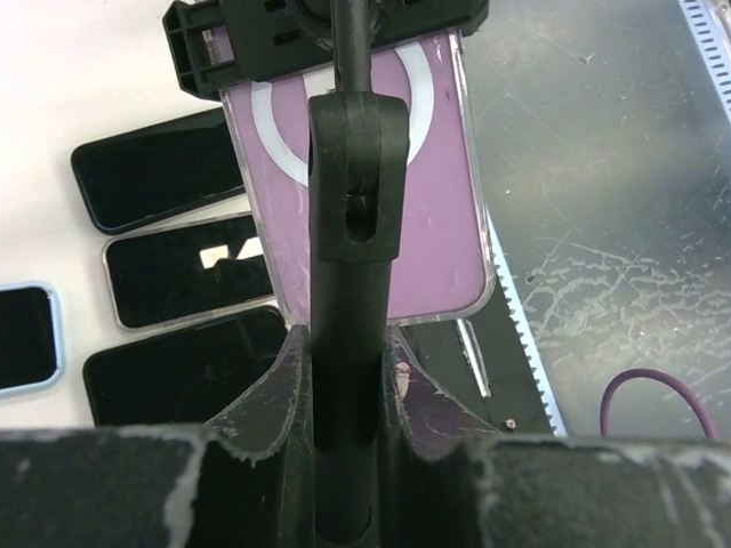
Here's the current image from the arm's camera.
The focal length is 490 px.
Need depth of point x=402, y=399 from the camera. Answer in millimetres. approximately 90 millimetres
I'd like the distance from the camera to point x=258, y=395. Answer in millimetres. approximately 92 millimetres
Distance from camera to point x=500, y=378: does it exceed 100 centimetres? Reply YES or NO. NO
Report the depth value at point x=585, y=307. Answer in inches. approximately 18.5 inches
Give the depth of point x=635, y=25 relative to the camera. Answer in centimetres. approximately 55.7 centimetres
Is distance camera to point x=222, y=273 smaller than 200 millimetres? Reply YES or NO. NO
